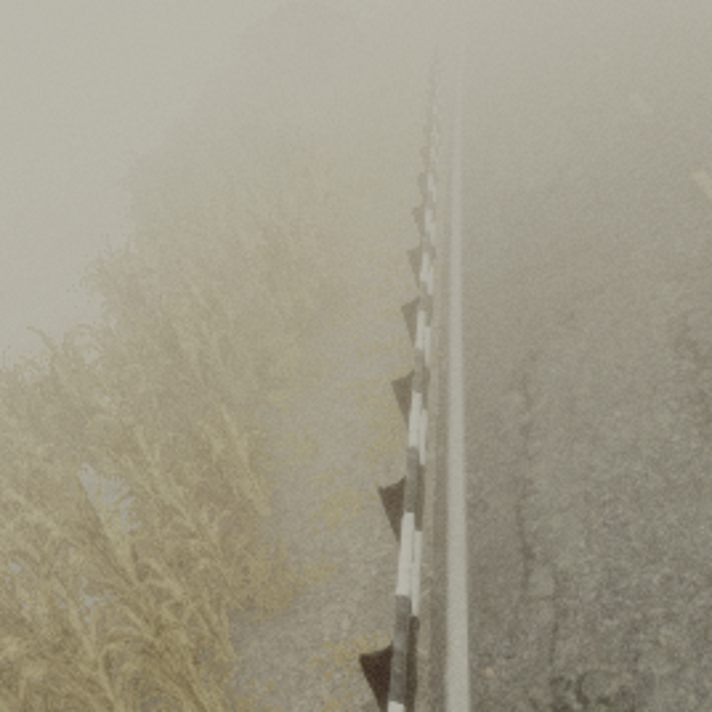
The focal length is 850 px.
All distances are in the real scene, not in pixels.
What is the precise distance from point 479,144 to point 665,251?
931 centimetres

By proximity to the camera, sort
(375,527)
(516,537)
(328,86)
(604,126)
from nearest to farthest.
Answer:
(516,537) → (375,527) → (604,126) → (328,86)

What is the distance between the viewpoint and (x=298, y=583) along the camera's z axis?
26.1ft

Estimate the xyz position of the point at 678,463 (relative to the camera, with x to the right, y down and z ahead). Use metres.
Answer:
(2.74, 0.96, 7.33)

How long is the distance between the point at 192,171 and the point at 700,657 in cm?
2264

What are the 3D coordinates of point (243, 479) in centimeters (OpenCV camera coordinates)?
(-123, 138, 910)

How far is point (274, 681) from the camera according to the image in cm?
682

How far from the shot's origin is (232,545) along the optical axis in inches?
327

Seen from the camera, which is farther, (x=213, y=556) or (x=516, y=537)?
(x=213, y=556)

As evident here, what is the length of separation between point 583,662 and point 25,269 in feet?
91.3

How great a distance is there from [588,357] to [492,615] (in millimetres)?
3944

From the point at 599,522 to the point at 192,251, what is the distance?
446 inches

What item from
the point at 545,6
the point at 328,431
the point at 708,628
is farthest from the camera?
the point at 545,6

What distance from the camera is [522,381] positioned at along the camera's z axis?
9.66 meters

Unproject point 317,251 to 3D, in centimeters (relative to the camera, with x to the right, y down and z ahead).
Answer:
(-73, -177, 1598)

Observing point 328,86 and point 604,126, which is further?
point 328,86

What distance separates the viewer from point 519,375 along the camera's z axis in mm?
9797

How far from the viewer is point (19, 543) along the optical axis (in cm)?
875

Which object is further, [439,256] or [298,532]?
[439,256]

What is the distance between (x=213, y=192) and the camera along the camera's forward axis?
65.8 feet

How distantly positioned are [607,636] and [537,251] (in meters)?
7.92

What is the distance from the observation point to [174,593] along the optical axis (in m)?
6.93
